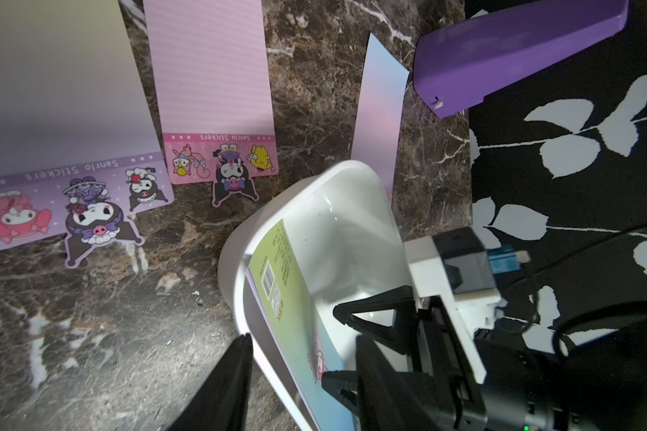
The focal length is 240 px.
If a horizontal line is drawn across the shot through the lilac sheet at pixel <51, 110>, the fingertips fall below it.
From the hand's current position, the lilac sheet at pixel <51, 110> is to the left.
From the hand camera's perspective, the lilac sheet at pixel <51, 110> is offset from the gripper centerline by 7.2 cm up.
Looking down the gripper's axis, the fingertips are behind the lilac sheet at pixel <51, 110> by 8.5 cm.
